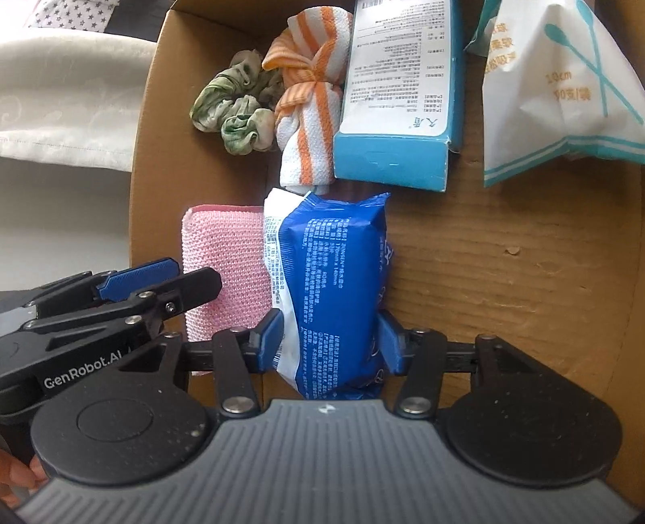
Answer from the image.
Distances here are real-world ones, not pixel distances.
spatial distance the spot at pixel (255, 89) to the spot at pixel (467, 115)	14 cm
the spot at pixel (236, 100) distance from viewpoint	18 cm
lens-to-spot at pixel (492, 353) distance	8 cm
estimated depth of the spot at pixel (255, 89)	19 cm
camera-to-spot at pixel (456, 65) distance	12 cm
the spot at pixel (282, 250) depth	13 cm
